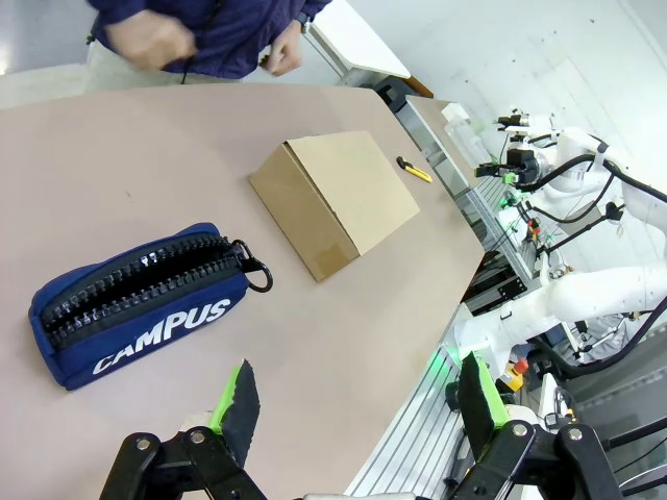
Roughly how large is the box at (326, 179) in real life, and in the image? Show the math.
True size ≈ 18.3 cm
Endpoints: (299, 138), (372, 247)
Size in pixels = √((372 - 299)² + (247 - 138)²) = 131 px
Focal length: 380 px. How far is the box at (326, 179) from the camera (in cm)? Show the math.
Depth = focal length × true size / size in pixels = 380 × 18.3 / 131 = 53.1 cm
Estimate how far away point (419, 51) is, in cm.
302.3
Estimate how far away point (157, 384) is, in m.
0.32
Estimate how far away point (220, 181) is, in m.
0.49
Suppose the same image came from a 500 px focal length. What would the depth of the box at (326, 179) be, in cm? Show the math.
Depth = focal length × true size / size in pixels = 500 × 18.3 / 131 = 69.8 cm
